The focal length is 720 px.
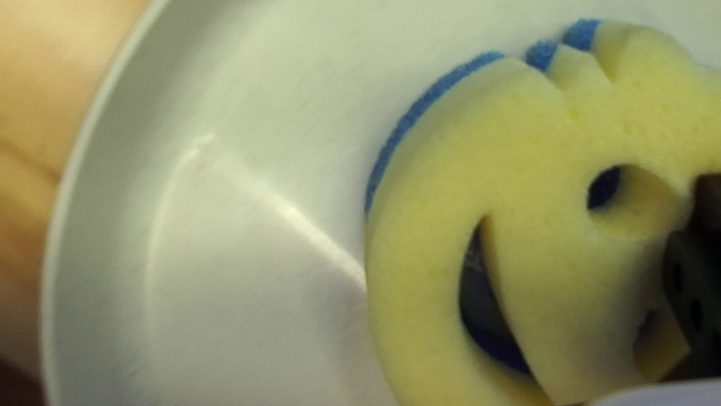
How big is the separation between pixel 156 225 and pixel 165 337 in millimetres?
30

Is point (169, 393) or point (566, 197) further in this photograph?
point (169, 393)

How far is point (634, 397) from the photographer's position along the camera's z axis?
73 millimetres

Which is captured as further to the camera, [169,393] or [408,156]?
[169,393]

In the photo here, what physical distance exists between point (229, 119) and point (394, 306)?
0.06 m

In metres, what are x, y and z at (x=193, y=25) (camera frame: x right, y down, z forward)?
(-0.034, -0.037, 0.157)

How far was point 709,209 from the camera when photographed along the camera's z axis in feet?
0.44

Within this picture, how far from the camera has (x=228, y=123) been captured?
0.569ft

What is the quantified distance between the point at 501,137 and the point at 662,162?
0.03 metres

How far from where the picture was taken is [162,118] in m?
0.17

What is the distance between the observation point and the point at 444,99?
0.502 ft

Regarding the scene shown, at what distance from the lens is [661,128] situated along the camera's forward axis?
140 millimetres

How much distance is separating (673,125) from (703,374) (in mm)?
59

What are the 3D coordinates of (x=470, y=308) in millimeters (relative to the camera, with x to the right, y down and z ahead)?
(28, 27, 177)

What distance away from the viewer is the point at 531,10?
0.552ft

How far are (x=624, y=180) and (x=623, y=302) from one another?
2.7cm

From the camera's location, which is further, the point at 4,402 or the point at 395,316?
the point at 4,402

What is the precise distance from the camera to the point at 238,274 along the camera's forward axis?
7.23 inches

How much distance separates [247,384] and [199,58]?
0.09m

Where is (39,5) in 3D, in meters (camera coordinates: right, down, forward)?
(-0.069, -0.043, 0.168)

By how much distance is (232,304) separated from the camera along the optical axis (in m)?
0.19
